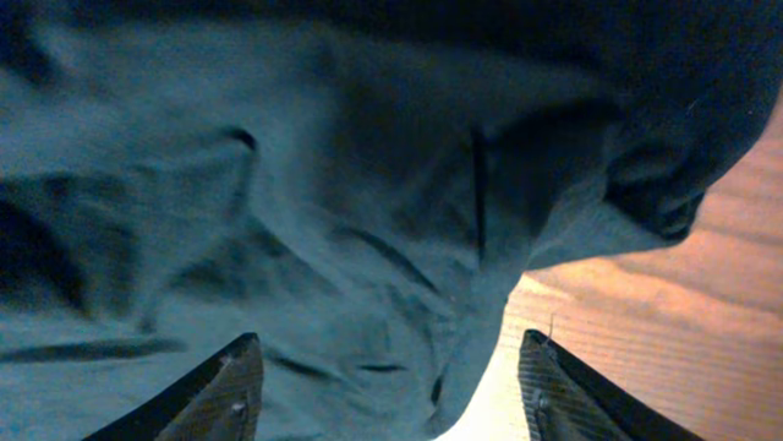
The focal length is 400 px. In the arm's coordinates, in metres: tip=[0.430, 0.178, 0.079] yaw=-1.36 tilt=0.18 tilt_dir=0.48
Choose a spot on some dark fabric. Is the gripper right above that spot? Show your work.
Dark fabric: pixel (300, 170)
Spot straight below the gripper: (397, 248)
Gap right in the picture ≈ -0.042 m
Gap up in the picture ≈ 0.034 m
Picture right, in the arm's axes = (cos(yaw), sin(yaw)) = (cos(-1.36), sin(-1.36)) = (0.209, -0.978)
Picture up, in the arm's axes = (-sin(yaw), cos(yaw)) = (0.978, 0.209)
Move = gap right · picture right + gap up · picture up = -0.042 · (0.209, -0.978) + 0.034 · (0.978, 0.209) = (0.024, 0.048) m
Target = tip + move = (0.430, 0.178) + (0.024, 0.048) = (0.454, 0.226) m
Distance to move = √(0.024² + 0.048²) = 0.054 m
Lined up (within 0.02 m)? 0.054 ≥ 0.02, so no
